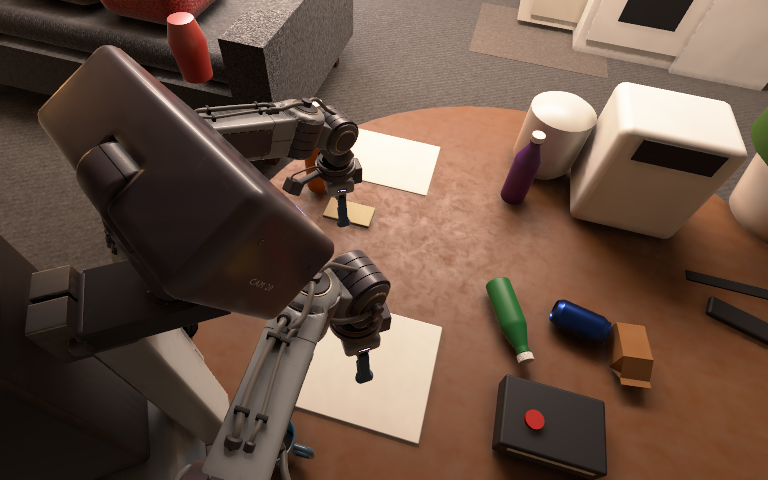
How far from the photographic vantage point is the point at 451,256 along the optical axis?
44.35 inches

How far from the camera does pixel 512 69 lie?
3.064 meters

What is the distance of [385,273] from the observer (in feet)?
3.553

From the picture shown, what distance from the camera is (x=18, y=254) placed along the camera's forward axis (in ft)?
1.048

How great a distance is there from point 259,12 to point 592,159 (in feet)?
5.112

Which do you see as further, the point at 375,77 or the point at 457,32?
the point at 457,32

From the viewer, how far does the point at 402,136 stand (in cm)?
139.7

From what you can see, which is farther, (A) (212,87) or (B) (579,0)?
(B) (579,0)

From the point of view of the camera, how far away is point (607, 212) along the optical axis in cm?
116.6

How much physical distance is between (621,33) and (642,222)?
2569 mm

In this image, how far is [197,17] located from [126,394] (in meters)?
2.188

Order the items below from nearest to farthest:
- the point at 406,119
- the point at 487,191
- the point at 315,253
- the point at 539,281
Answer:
the point at 315,253, the point at 539,281, the point at 487,191, the point at 406,119

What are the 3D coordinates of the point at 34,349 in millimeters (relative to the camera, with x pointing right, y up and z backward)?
(-249, -78, -309)

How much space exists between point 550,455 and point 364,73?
2650 millimetres

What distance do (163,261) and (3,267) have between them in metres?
0.181

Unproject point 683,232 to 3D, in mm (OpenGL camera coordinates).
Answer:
(847, 21, -1225)

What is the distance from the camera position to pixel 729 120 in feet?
3.331

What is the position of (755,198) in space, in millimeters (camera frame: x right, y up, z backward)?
(1019, 114, -1189)

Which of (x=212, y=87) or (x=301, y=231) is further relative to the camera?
(x=212, y=87)

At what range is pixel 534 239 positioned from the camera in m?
1.177

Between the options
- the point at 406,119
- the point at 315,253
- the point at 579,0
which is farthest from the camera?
the point at 579,0

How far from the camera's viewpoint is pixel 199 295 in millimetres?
213

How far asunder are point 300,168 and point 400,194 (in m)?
0.308
